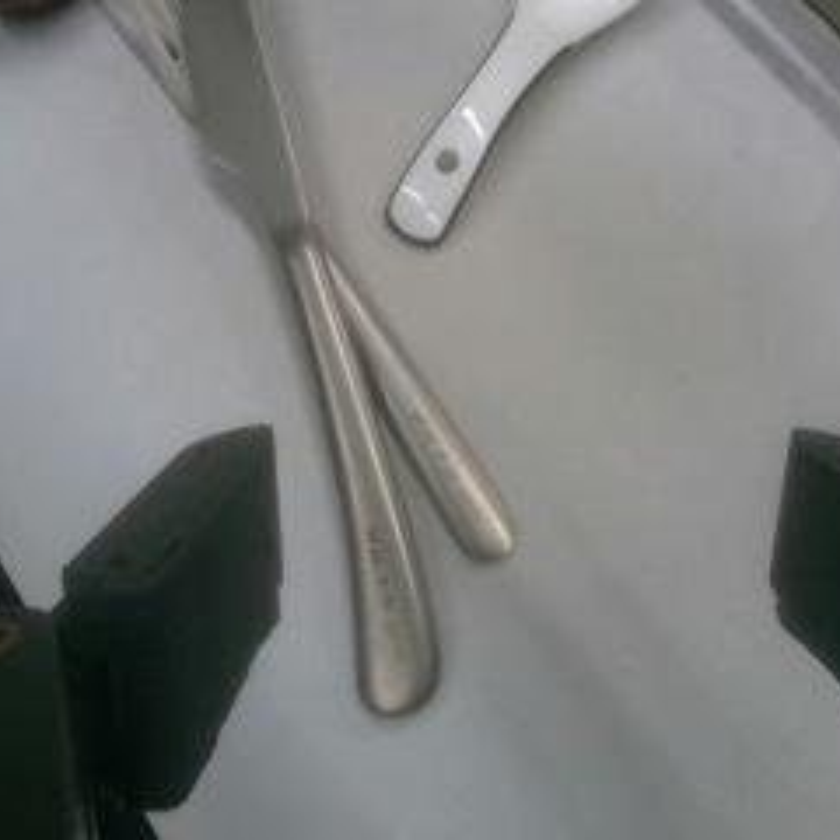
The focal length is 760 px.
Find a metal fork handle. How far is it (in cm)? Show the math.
Position in the image: (390, 586)
Edges: (316, 231), (407, 709)
Apparent size = √((407 − 316)² + (709 − 231)²) = 487 px
True size ≈ 11.2 cm
Depth = focal length × true size ÷ apparent size = 760 × 11.2 ÷ 487 = 17.5 cm
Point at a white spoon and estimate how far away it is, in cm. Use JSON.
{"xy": [428, 180], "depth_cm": 19.0}
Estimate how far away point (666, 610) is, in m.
0.172
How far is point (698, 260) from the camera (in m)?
0.197
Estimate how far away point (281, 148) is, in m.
0.185
